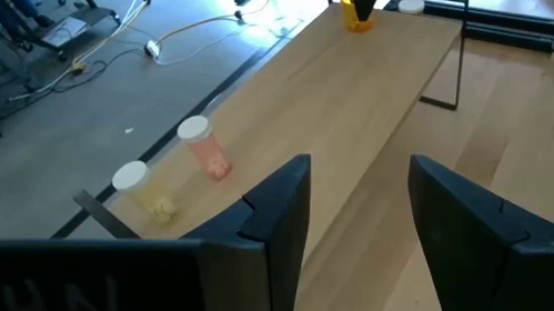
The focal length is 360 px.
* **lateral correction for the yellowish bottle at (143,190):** left
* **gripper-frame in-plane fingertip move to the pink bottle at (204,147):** 11.6 centimeters to the left; 7.7 centimeters down
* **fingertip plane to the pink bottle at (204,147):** 18.5 centimeters
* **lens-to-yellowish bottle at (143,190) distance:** 28.3 centimeters
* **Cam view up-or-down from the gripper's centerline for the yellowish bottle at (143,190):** down
